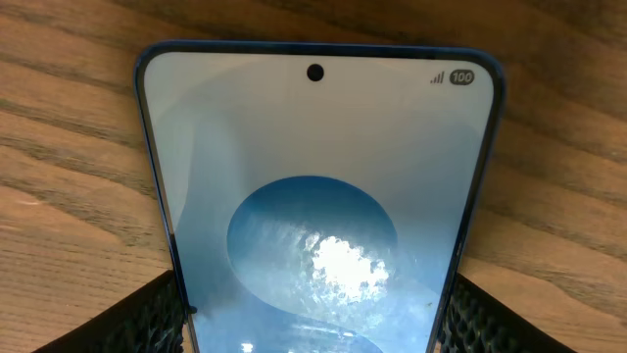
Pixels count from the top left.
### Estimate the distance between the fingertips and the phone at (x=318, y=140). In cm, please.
5 cm

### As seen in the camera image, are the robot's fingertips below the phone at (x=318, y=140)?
yes

